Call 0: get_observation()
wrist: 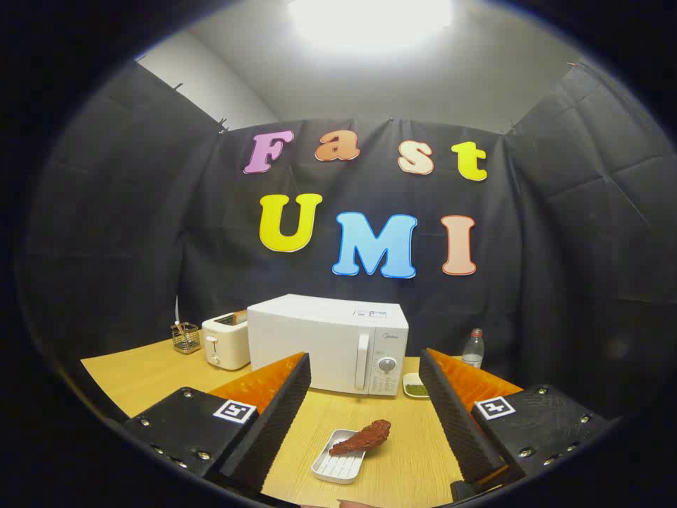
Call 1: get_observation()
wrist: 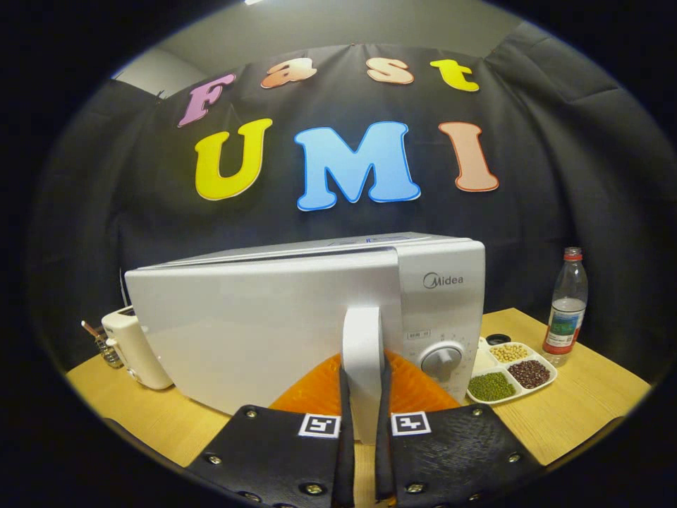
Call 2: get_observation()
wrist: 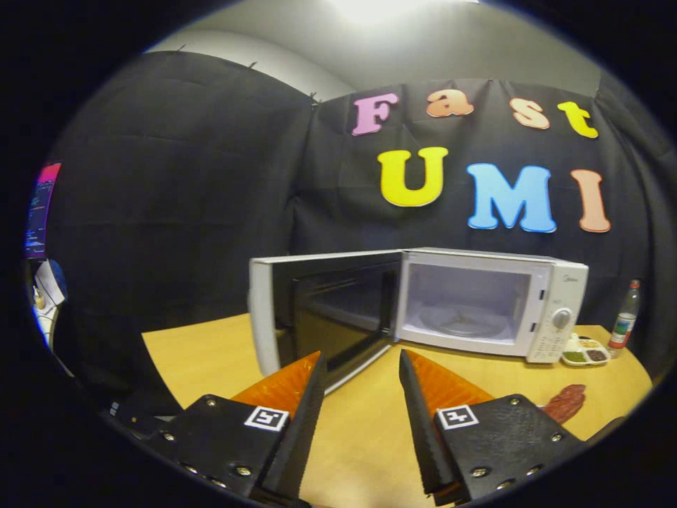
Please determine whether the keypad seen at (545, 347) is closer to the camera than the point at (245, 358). Yes.
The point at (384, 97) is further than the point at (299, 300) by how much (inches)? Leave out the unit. 29.9
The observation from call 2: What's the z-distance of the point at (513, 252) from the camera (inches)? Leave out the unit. 25.8
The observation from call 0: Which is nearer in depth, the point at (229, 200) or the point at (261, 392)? point at (261, 392)
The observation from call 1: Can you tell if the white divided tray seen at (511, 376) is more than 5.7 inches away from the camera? Yes.
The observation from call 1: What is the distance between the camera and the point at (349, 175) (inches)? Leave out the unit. 24.3
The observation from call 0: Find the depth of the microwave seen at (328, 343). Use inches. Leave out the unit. 19.7
